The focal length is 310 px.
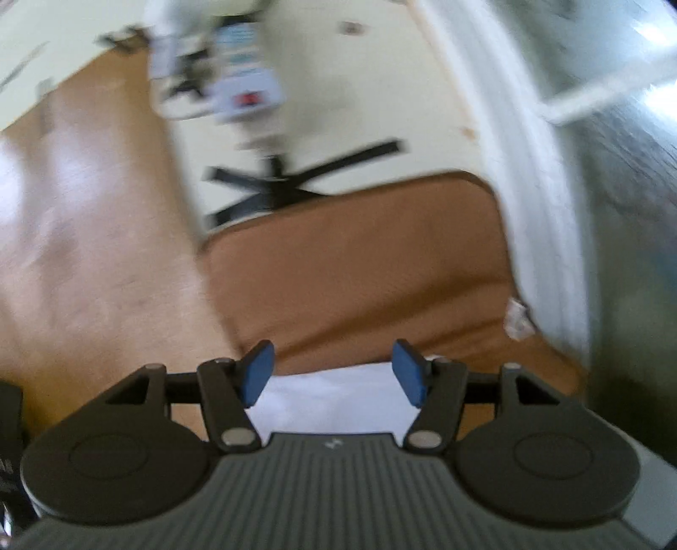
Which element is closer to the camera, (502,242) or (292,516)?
(292,516)

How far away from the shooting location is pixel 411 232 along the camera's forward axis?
266mm

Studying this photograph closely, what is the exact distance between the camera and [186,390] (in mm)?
76

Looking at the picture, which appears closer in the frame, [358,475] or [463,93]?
[358,475]

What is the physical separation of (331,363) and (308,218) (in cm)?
13.4

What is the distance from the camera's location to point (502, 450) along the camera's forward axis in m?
0.049

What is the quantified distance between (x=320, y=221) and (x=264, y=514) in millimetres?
247

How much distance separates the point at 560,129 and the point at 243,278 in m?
0.324

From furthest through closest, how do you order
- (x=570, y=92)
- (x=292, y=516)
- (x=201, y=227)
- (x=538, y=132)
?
(x=201, y=227)
(x=538, y=132)
(x=570, y=92)
(x=292, y=516)

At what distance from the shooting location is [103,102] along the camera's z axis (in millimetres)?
255

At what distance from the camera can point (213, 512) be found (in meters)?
0.037

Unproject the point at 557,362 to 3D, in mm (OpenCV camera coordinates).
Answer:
(217, 83, 240)

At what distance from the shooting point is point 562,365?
234mm

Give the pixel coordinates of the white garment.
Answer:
[334,402]

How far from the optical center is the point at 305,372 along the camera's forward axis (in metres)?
0.287

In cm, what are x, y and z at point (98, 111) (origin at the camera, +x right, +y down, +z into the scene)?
(-28.4, -19.8, 25.6)

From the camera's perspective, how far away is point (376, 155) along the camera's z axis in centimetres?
26.7

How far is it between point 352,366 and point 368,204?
0.145 metres
